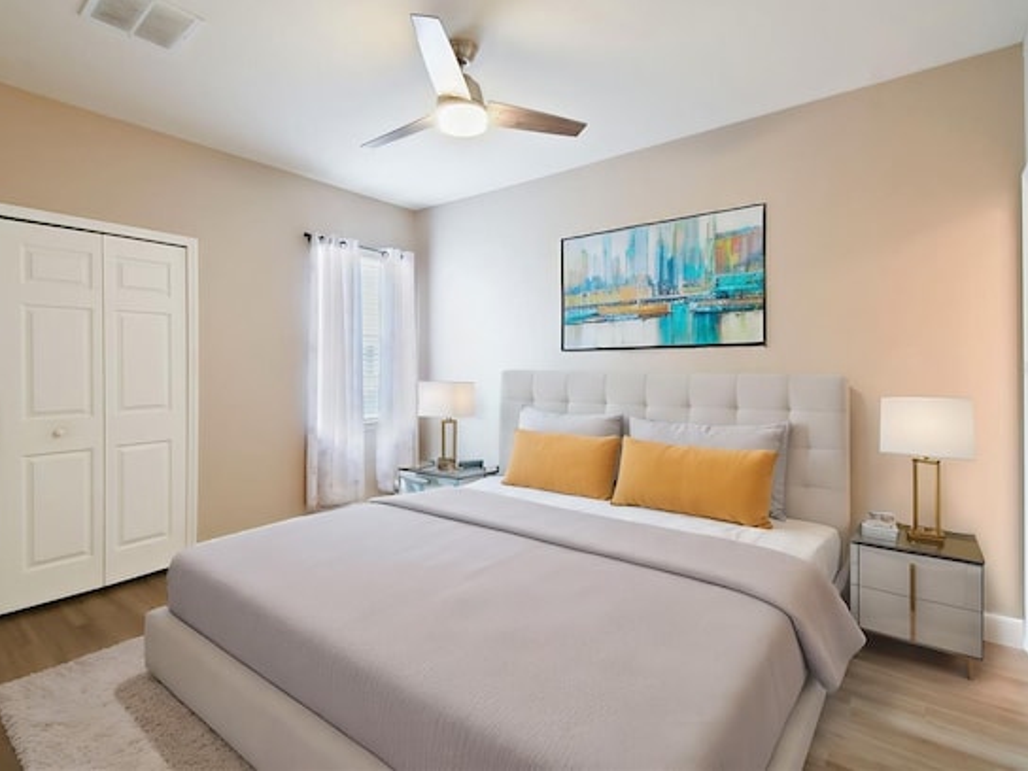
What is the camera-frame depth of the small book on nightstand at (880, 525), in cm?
245.1
